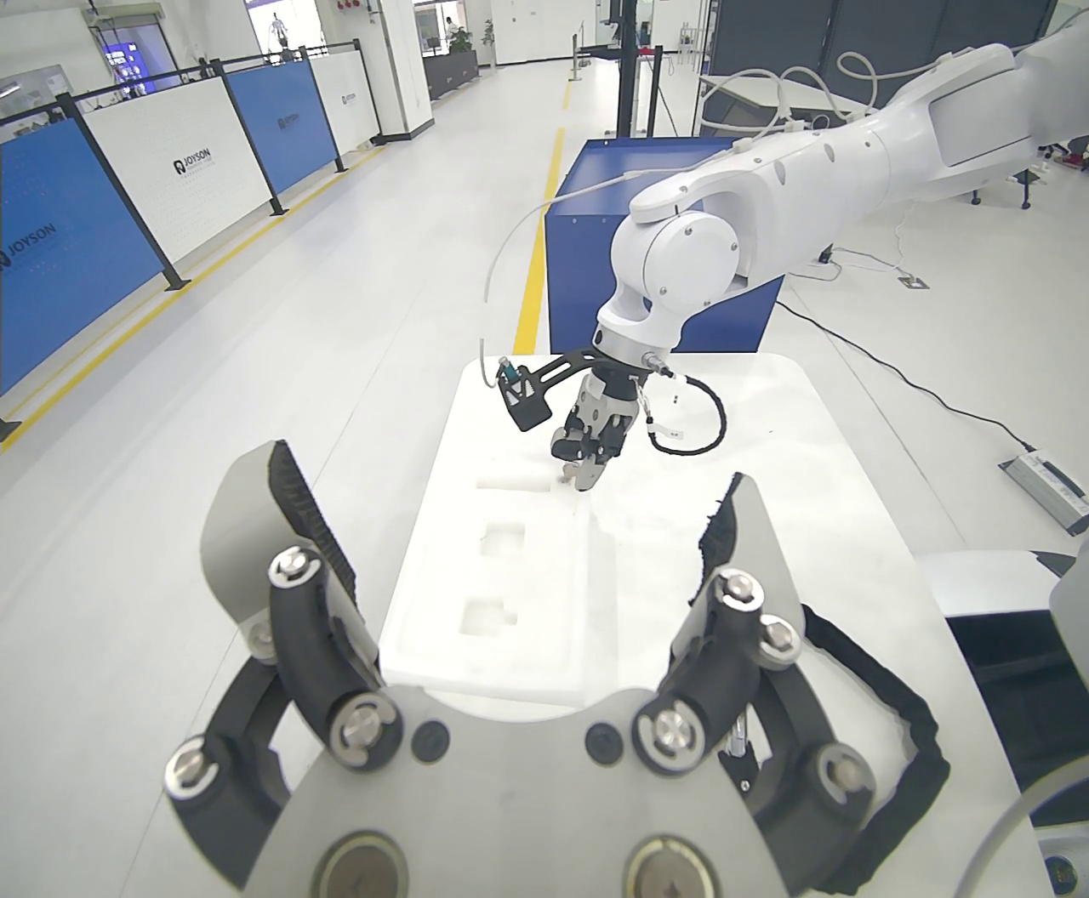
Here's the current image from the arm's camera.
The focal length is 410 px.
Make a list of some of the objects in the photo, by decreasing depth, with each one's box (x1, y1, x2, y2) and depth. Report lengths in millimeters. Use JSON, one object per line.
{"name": "green potted plant", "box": [449, 27, 472, 54], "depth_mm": 5673}
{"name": "white barrier panel", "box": [311, 50, 380, 154], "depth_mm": 4283}
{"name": "blue barrier panel", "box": [226, 62, 336, 193], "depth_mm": 3465}
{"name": "white barrier panel", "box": [86, 78, 270, 261], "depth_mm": 2643}
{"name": "blue barrier panel", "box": [545, 138, 782, 353], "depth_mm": 683}
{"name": "white foam tray", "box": [380, 372, 616, 708], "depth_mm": 454}

